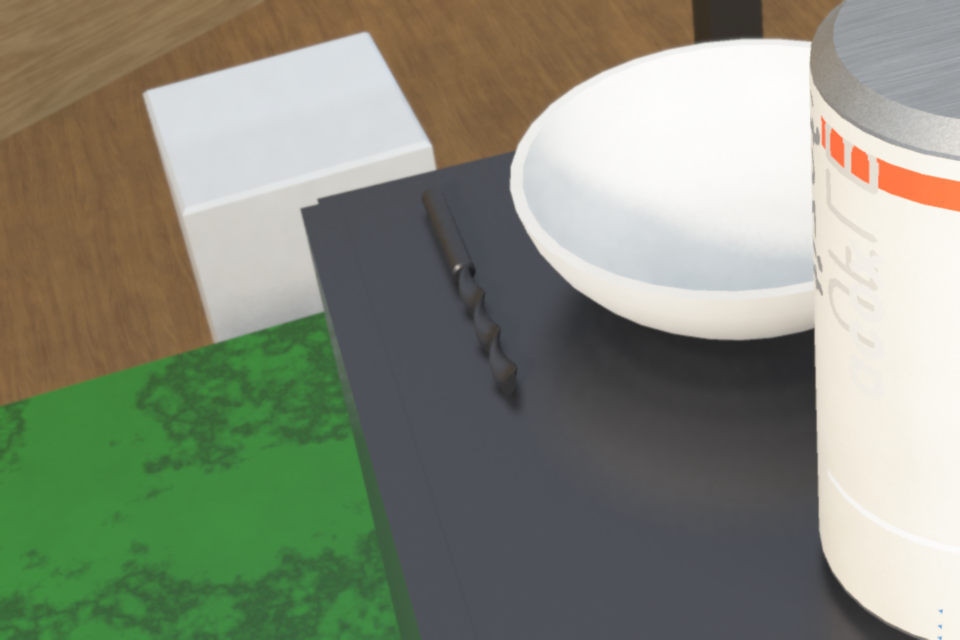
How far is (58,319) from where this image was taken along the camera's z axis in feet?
8.10

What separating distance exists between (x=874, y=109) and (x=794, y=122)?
7.57 inches

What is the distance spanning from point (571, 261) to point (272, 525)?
1.552 ft

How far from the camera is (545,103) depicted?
2736 millimetres

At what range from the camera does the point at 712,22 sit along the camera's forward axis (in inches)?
96.18

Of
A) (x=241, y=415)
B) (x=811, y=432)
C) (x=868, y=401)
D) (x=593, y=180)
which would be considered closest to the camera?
(x=868, y=401)

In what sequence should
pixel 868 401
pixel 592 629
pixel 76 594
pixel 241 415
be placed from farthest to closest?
pixel 241 415, pixel 76 594, pixel 592 629, pixel 868 401

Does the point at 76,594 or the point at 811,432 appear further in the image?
the point at 76,594

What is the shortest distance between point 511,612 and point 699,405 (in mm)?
74

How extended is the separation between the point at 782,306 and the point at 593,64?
7.998 feet

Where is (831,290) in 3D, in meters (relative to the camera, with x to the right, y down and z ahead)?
(0.063, -0.005, 0.326)

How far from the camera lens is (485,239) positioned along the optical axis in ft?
1.60

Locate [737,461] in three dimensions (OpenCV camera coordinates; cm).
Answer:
(5.7, 3.2, 40.8)

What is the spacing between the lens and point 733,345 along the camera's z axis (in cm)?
43.9

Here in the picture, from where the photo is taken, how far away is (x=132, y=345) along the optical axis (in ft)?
7.88

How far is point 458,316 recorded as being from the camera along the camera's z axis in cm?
46.2

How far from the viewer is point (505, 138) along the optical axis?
2675 mm

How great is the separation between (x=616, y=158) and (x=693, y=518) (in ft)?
0.40

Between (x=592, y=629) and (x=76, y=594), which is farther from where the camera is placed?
(x=76, y=594)

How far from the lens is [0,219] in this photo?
105.65 inches

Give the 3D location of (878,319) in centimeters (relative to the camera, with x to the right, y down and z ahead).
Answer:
(6.9, 0.0, 31.5)

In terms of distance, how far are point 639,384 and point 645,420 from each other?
1.3 cm
